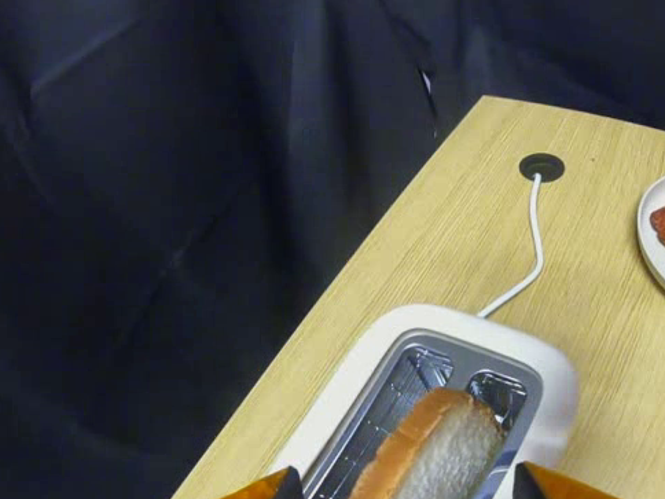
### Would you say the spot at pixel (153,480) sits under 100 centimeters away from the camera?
yes

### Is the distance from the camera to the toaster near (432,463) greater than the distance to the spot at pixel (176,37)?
no

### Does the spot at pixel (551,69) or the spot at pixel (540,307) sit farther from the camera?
the spot at pixel (551,69)

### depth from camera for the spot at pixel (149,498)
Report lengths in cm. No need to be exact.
74 centimeters

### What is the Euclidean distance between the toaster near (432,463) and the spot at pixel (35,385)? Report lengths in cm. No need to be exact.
71 centimeters

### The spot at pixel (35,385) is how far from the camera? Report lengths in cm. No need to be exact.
59 centimeters

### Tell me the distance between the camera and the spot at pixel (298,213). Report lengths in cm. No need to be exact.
96 centimeters

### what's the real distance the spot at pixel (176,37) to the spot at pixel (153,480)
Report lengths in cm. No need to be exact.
93 centimeters

